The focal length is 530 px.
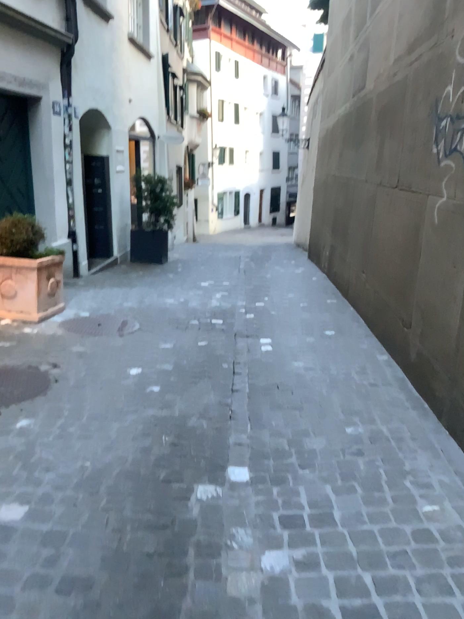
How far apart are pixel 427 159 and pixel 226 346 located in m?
2.07

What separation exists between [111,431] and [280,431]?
2.90ft

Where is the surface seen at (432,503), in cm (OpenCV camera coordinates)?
(80, 77, 214)

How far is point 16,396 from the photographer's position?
319cm

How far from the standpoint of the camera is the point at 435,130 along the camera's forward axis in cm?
314

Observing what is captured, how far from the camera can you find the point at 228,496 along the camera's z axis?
2227mm

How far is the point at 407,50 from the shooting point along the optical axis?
3.88m

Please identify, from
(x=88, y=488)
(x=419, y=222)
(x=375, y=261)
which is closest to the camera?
(x=88, y=488)

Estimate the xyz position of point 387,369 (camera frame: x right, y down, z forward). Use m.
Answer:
(1.10, 0.42, 3.79)

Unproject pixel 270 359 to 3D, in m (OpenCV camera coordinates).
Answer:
(0.29, 0.38, 4.08)

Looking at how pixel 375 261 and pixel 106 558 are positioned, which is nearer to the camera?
pixel 106 558

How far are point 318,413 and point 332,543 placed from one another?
45.7 inches

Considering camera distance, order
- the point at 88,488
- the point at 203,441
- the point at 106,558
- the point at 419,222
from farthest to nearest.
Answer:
1. the point at 419,222
2. the point at 203,441
3. the point at 88,488
4. the point at 106,558

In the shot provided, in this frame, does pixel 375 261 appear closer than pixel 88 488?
No

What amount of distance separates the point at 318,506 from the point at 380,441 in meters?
0.68

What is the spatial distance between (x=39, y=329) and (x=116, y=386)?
166cm

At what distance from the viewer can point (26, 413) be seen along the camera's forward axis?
2963 millimetres

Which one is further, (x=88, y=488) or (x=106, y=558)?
(x=88, y=488)

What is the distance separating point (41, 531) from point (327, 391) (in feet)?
6.42

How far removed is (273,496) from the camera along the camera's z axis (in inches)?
87.8

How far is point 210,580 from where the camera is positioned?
5.74 ft

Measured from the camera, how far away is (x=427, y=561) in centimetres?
182

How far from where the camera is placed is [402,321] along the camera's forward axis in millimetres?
3671
